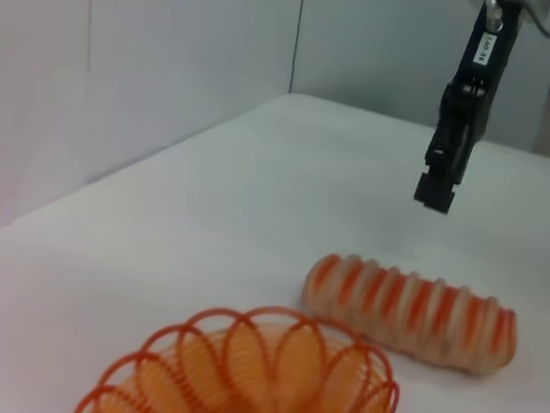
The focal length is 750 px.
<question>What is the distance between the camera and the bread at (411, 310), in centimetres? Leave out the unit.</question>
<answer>47</answer>
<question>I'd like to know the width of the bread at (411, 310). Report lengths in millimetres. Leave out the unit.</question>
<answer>51</answer>
